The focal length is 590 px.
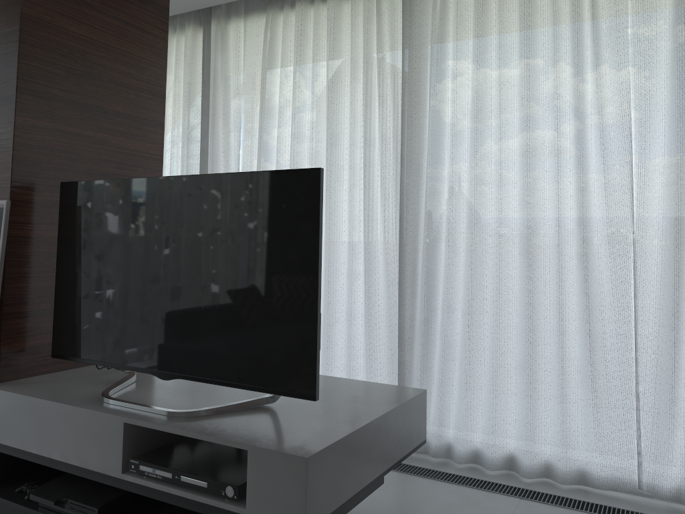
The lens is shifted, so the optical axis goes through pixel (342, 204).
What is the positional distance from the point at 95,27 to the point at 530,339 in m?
2.44

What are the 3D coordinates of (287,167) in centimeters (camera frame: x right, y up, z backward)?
(-33, 22, -356)

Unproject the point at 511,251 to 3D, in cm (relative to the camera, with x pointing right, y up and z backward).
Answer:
(82, -23, -286)

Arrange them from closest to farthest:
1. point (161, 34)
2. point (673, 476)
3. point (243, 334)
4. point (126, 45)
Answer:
point (243, 334) < point (673, 476) < point (126, 45) < point (161, 34)

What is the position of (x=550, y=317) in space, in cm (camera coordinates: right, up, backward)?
(97, -53, -275)

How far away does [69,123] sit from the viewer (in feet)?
8.37

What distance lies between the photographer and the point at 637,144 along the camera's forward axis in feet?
8.51

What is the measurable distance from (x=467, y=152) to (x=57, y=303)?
2.00m

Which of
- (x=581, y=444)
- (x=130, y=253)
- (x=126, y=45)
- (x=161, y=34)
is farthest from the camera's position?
(x=161, y=34)

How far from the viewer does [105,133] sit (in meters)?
2.71

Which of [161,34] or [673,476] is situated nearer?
[673,476]

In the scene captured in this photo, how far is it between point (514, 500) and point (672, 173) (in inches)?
60.2

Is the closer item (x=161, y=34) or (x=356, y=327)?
(x=161, y=34)

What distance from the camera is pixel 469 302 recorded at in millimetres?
2869

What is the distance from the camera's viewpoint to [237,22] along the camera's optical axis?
3776 mm

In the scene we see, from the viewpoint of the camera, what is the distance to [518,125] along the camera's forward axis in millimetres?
2890

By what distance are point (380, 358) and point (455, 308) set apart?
504 millimetres

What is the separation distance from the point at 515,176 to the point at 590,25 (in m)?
0.77

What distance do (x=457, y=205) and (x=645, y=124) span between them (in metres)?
0.92

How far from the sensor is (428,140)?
9.87 ft

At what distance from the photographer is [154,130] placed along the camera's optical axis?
2.98 m

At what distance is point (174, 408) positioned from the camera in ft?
6.43

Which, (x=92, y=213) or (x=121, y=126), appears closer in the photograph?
(x=92, y=213)
